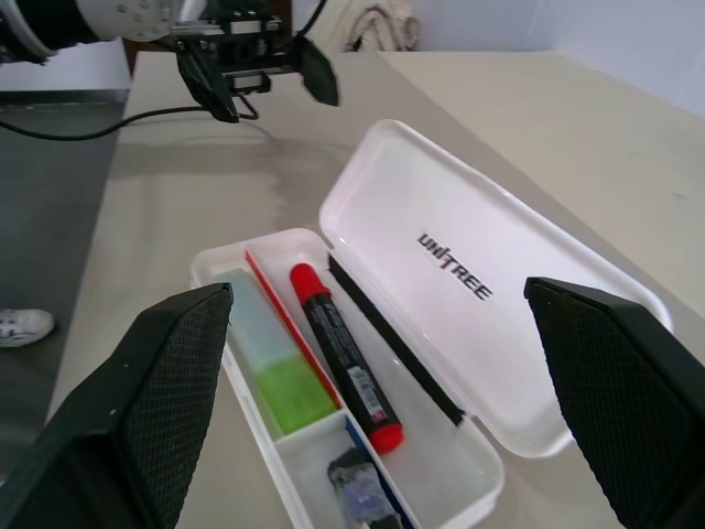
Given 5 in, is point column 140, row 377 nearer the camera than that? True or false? True
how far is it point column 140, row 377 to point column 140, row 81 About 23 in.
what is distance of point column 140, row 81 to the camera I'd estimate 21 in.
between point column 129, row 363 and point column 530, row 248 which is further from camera It would be point column 530, row 248.
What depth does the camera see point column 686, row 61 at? Maybe 24 in.
